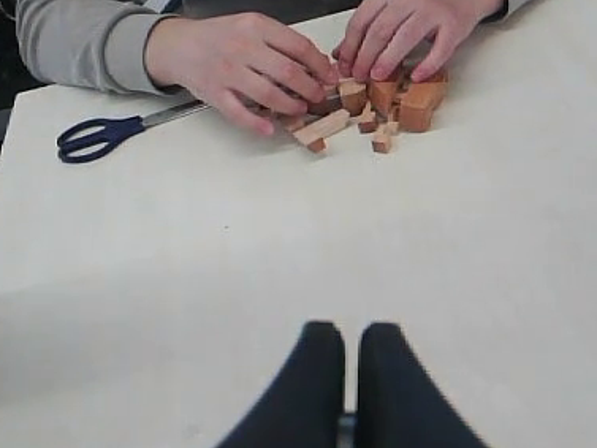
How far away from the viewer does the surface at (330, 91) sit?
The camera is 64.8 centimetres from the surface at (330, 91).

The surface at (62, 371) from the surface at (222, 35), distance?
Straight line: 28.4 centimetres.

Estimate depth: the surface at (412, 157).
About 60.7 centimetres.

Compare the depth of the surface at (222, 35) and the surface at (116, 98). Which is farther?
It's the surface at (116, 98).

